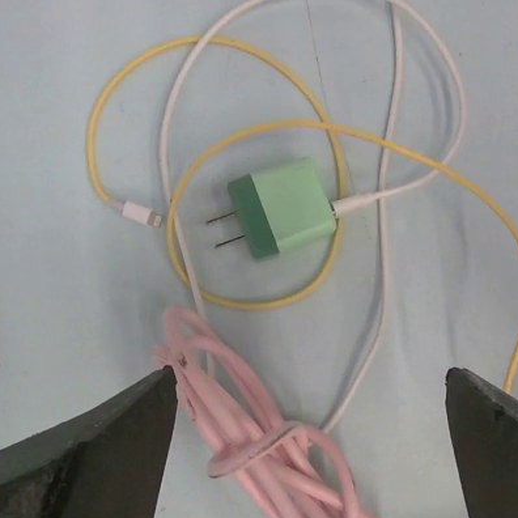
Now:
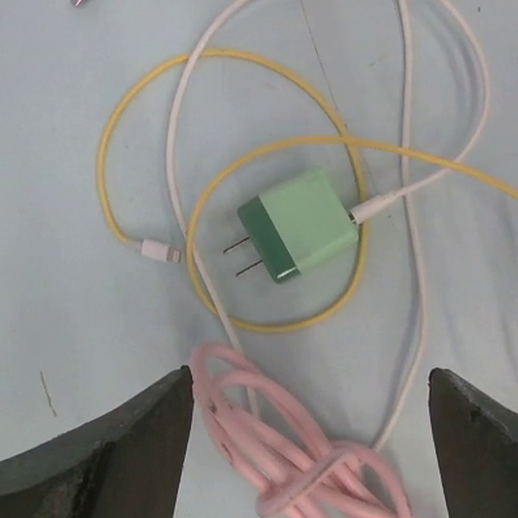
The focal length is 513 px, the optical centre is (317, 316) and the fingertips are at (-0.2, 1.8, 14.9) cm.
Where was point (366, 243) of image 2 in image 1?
[340, 238]
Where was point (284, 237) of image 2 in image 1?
[269, 216]
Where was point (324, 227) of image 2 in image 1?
[307, 213]
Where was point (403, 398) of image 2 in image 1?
[355, 387]
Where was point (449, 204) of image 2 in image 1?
[415, 215]
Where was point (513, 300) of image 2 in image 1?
[460, 306]
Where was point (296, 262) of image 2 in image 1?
[277, 241]
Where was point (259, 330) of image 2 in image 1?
[226, 304]
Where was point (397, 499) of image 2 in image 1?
[342, 475]
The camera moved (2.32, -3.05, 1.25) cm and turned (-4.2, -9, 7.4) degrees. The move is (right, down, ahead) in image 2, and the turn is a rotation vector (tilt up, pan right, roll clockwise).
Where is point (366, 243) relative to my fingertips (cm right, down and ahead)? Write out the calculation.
In image 1: (340, 238)
Lens distortion: small
With the camera's turn undone = (340, 238) rotated by (4.2, 9, -7.4) degrees = (410, 190)
Shift in y = 190 - 243 = -53 px
Pixels from centre = 190 - 316 = -126 px
Depth = (focal length * move down - pixels from centre * move ahead) / shift = (513 * (-3.05) - (-126) * 1.25) / (-53) = (-1564.65 - (-157.5)) / (-53) = -1407.15 / (-53) = 26.6 cm
Right of the camera = (x - centre x) * depth / focal length = (366 - 317) * 26.6 / 513 = 2.5 cm
Down from the camera = (y - centre y) * depth / focal length = (243 - 316) * 26.6 / 513 = -3.8 cm
From the fingertips = (right, down, depth) - fingertips = (2.5, -3.8, 26.6) - (-0.2, 1.8, 14.9) = (2.7, -5.6, 11.7) cm
Between the fingers? no
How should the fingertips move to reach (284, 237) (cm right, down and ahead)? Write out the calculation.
In image 1: (269, 216)
Lens distortion: small
With the camera's turn undone = (269, 216) rotated by (4.2, 9, -7.4) degrees = (334, 179)
Shift in y = 179 - 237 = -58 px
Pixels from centre = 179 - 316 = -137 px
Depth = (focal length * move down - pixels from centre * move ahead) / shift = (513 * (-3.05) - (-137) * 1.25) / (-58) = (-1564.65 - (-171.25)) / (-58) = -1393.4 / (-58) = 24.0 cm
Right of the camera = (x - centre x) * depth / focal length = (284 - 317) * 24.0 / 513 = -1.5 cm
Down from the camera = (y - centre y) * depth / focal length = (237 - 316) * 24.0 / 513 = -3.7 cm
From the fingertips = (right, down, depth) - fingertips = (-1.5, -3.7, 24.0) - (-0.2, 1.8, 14.9) = (-1.3, -5.5, 9.1) cm
Between the fingers? no
